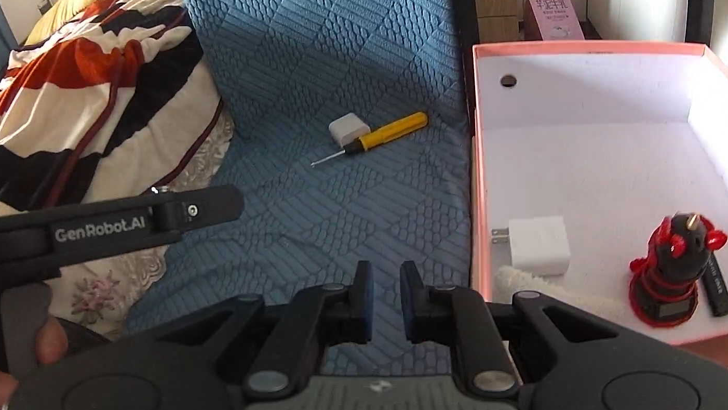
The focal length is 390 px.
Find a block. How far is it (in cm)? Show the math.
Pixel: (348, 130)
Edges: (332, 137), (362, 120)
Size in the image = √((362 − 332)² + (137 − 120)²) = 34 px
Real size ≈ 4.4 cm
Distance = focal length × real size ÷ size in the image = 390 × 4.4 ÷ 34 = 50.5 cm
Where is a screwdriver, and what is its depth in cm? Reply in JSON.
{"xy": [386, 133], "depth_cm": 48.4}
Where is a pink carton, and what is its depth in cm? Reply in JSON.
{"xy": [552, 13], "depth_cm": 111.2}
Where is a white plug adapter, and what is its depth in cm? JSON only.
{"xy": [538, 247], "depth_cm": 29.9}
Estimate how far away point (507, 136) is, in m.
0.45
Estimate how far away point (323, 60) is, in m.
0.48
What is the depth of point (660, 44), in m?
0.34
